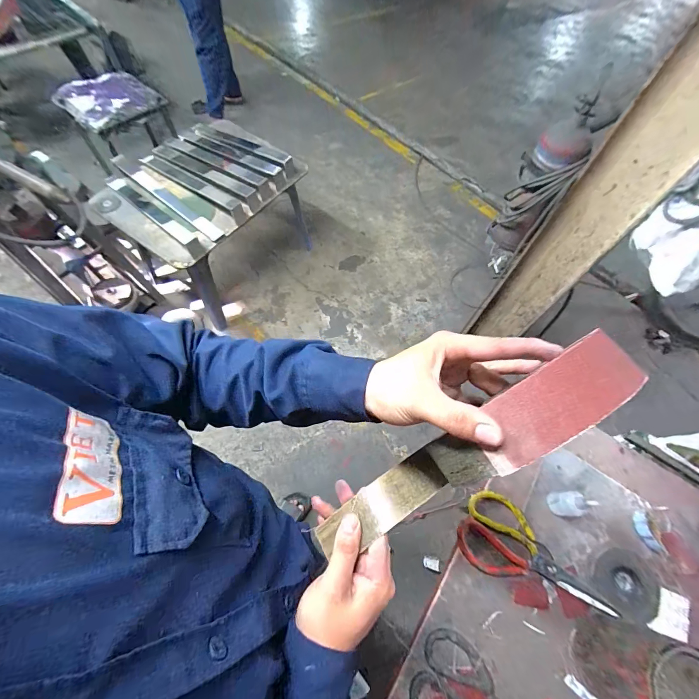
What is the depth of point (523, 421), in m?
0.238
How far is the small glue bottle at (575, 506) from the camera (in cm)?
47.5
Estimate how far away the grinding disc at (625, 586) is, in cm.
46.6
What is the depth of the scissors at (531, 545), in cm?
47.7
